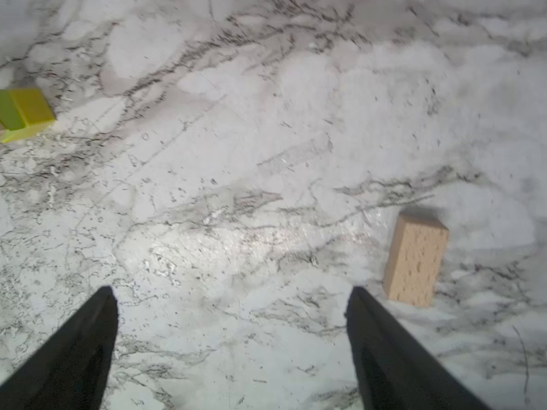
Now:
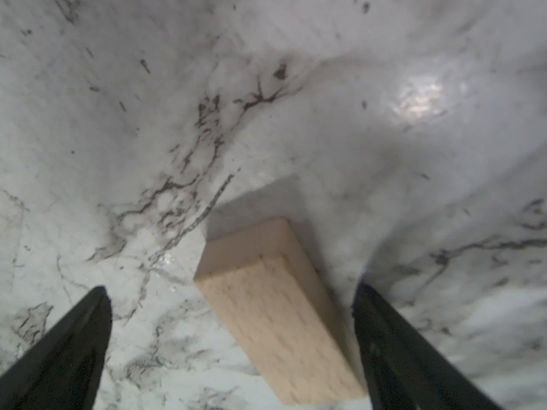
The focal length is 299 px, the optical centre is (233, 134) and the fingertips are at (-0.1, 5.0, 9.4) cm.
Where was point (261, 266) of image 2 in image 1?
[439, 231]
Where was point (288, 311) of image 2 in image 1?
[432, 254]
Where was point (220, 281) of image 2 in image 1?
[418, 227]
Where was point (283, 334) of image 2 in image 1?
[421, 263]
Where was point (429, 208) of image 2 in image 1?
[486, 247]
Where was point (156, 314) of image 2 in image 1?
[338, 233]
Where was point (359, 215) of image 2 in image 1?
[463, 236]
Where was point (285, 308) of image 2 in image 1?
[432, 252]
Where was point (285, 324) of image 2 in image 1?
[426, 259]
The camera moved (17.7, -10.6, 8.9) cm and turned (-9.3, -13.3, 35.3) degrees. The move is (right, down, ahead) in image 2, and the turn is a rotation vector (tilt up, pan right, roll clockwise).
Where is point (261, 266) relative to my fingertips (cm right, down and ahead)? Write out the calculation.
Same point in image 1: (439, 231)
Lens distortion: small
With the camera's turn undone = (439, 231) rotated by (9.3, 13.3, -35.3) degrees = (568, 9)
Disparity in x = 568 − 261 = 307 px
Pixels from centre = 568 − 233 = 335 px
Depth = (focal length × move right − pixels from centre × move ahead) / disparity = (299 × 17.7 − 335 × 8.9) / 307 = (5292.3 − 2981.5) / 307 = 2310.8 / 307 = 7.5 cm
Right of the camera ≈ 0.7 cm
Down from the camera ≈ 3.1 cm
From the fingertips = (right, down, depth) − fingertips = (0.7, 3.1, 7.5) − (-0.1, 5.0, 9.4) = (0.8, -1.9, -1.9) cm
If I closed now, would that point be between the fingertips? no
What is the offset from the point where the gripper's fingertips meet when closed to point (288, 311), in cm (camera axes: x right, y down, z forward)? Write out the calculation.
Same point in image 1: (432, 254)
Lens distortion: small
With the camera's turn undone = (432, 254) rotated by (9.3, 13.3, -35.3) degrees = (572, 38)
Disparity in x = 572 − 288 = 284 px
Pixels from centre = 572 − 233 = 339 px
Depth = (focal length × move right − pixels from centre × move ahead) / disparity = (299 × 17.7 − 339 × 8.9) / 284 = (5292.3 − 3017.1) / 284 = 2275.2 / 284 = 8.0 cm
Right of the camera ≈ 1.5 cm
Down from the camera ≈ 4.4 cm
From the fingertips = (right, down, depth) − fingertips = (1.5, 4.4, 8.0) − (-0.1, 5.0, 9.4) = (1.6, -0.6, -1.4) cm
If I closed now, would that point be between the fingertips? maybe
